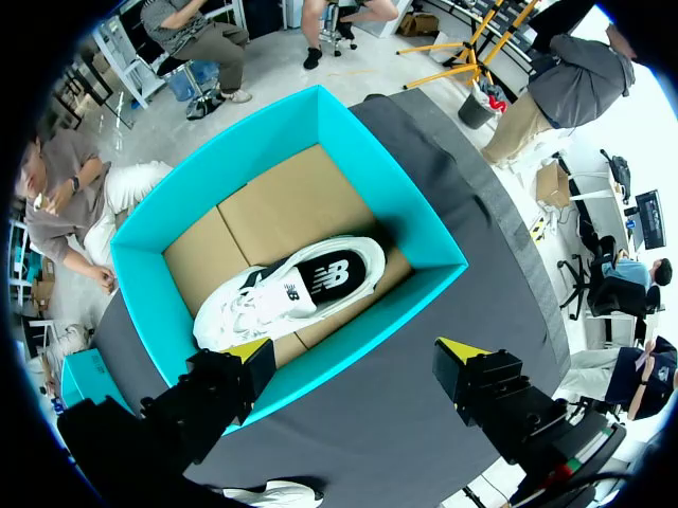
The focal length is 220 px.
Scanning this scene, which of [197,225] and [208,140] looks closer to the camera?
[197,225]

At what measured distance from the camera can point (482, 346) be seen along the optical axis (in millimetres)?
369

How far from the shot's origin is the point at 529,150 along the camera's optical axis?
1.15 metres

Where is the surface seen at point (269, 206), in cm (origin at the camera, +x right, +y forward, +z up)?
(-13.8, 33.2, 8.6)

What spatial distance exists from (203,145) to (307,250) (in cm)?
18.8

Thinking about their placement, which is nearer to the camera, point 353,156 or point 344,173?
point 353,156

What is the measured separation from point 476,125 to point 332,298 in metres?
1.79

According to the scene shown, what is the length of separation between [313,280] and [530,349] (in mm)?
532

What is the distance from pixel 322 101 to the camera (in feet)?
0.79

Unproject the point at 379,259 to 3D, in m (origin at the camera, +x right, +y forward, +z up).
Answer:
(0.025, 0.233, 0.001)

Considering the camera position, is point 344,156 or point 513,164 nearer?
point 344,156

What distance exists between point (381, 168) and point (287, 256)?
189 millimetres

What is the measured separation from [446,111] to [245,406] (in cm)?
191.1

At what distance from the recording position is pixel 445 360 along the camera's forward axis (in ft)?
0.30

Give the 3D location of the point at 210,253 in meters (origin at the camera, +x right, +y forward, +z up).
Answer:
(-0.238, 0.308, 0.011)

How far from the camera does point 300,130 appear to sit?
0.29 m

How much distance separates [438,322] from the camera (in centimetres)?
35.8

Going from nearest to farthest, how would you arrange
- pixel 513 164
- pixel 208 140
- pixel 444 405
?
1. pixel 444 405
2. pixel 208 140
3. pixel 513 164

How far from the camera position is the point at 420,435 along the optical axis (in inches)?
13.09

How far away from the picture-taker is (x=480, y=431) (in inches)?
13.95

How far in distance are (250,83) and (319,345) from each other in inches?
73.96

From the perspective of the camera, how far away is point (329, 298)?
0.942 ft

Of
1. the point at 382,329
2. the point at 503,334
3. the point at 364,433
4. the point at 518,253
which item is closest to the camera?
the point at 382,329
